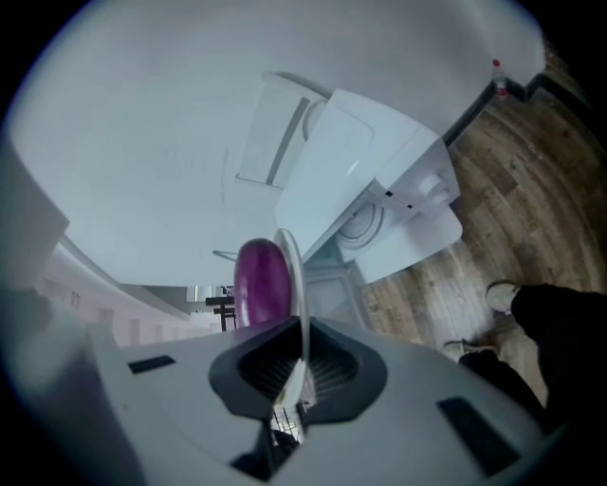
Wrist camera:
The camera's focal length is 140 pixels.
- For this image, is the spot at x=333, y=297 less than 22 cm away from the camera?
A: No
B: Yes
- A: No
- Along the viewing direction, how far away is the spot at x=333, y=179?
A: 26 cm
B: 6 cm
C: 16 cm
D: 10 cm
- A: 26 cm
- How far is the spot at x=246, y=284 from me, looking through this camera?
A: 79 cm
B: 21 cm
C: 11 cm
D: 41 cm
- C: 11 cm
- Distance of the spot at x=246, y=284 relative to the spot at x=333, y=179?
A: 7 cm
B: 46 cm
C: 24 cm
D: 13 cm
- C: 24 cm
- please estimate depth for the spot at x=368, y=175
A: 11 cm
B: 19 cm
- B: 19 cm
- hey which is further back, the spot at x=314, y=139 or the spot at x=424, y=187
A: the spot at x=314, y=139
B: the spot at x=424, y=187
- A: the spot at x=314, y=139
- Find the depth of the spot at x=347, y=164.
A: 7 cm
B: 23 cm
C: 13 cm
D: 41 cm
- B: 23 cm
